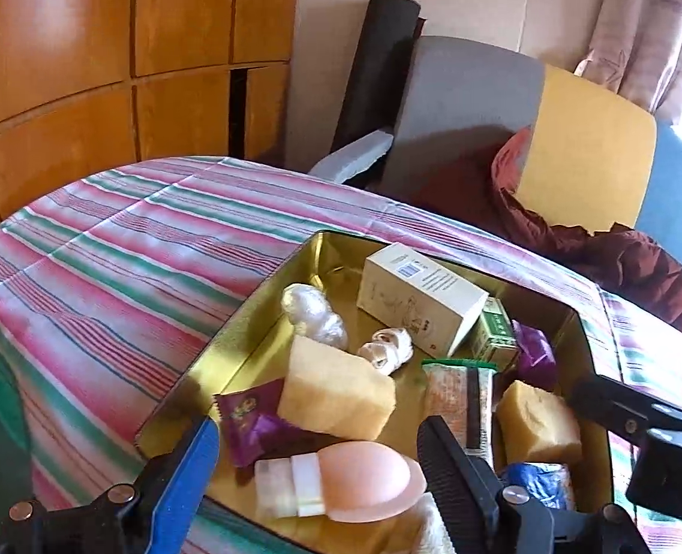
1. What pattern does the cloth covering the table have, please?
Multicoloured stripes
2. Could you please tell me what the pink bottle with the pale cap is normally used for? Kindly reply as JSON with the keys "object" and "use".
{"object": "pink bottle", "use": "holding and dispensing a liquid"}
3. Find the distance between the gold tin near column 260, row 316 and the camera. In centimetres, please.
28.3 cm
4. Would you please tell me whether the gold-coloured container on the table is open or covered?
Open, with no lid on
